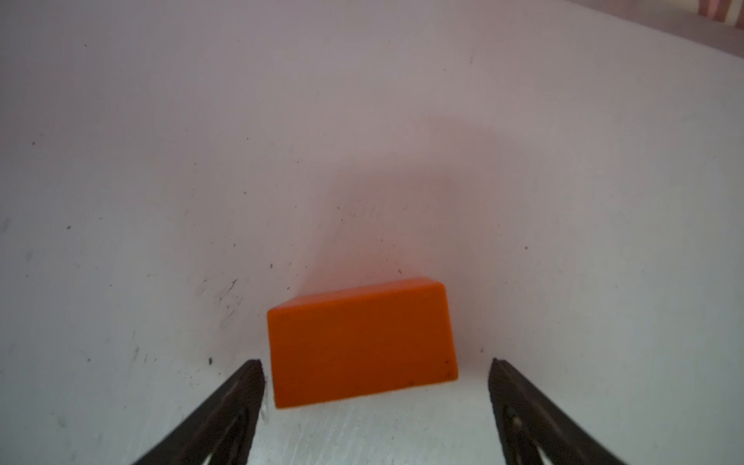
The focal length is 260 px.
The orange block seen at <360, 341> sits 2 cm from the gripper's fingertips.
